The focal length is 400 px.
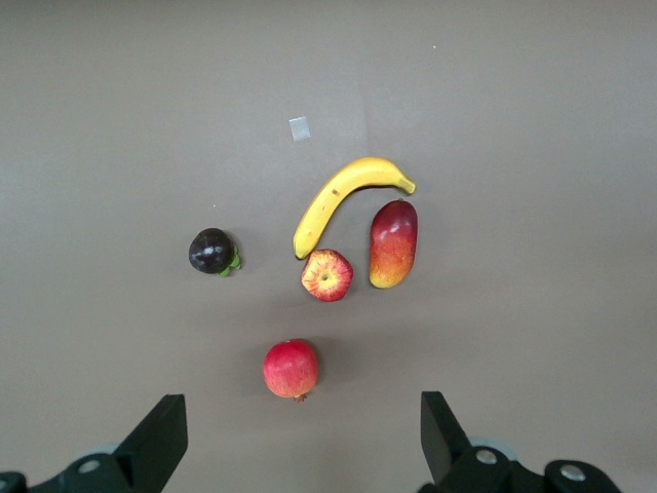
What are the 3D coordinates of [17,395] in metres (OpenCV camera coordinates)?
(-0.482, 0.223, 0.607)

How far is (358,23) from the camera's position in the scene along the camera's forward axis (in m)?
0.532

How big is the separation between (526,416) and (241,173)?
0.562 m

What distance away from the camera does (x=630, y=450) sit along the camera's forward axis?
0.613m

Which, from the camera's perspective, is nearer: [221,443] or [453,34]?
[453,34]

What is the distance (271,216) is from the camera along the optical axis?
0.569 metres

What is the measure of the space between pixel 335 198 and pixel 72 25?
42.7 cm

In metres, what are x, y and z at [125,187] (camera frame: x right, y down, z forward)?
(-0.294, -0.091, 0.564)

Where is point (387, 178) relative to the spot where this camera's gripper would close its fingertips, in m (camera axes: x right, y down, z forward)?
(0.085, -0.160, 0.372)

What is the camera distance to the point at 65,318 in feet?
1.937

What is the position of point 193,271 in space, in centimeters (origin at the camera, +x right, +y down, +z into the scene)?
(-20.2, 3.0, 58.0)

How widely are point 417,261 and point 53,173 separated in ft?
1.755

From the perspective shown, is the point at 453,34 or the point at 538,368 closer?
the point at 453,34

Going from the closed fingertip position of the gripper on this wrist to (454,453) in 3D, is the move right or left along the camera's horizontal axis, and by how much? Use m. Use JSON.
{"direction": "right", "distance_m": 0.045}

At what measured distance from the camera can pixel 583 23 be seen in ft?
1.742

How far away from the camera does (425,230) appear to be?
0.570 m

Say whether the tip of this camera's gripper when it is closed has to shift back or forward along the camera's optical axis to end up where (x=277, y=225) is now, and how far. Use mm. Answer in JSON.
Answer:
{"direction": "forward", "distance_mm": 406}

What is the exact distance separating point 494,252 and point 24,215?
681 mm

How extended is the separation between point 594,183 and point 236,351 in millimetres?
573

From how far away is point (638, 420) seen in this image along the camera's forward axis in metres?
0.606

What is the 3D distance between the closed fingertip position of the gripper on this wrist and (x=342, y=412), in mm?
482

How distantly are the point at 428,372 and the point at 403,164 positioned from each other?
310mm

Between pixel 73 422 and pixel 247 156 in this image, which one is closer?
pixel 247 156

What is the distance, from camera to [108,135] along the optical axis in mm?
554

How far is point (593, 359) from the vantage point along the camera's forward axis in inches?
23.38
